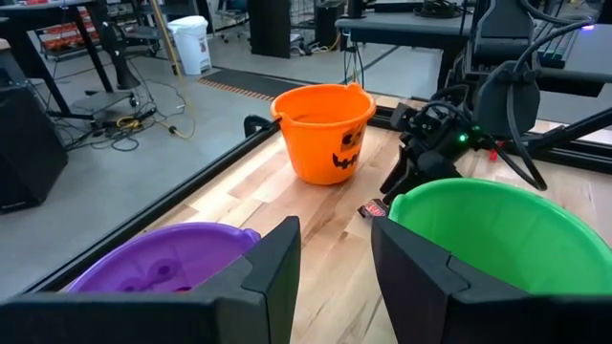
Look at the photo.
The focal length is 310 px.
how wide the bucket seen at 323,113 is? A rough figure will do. I'd say 14 cm.
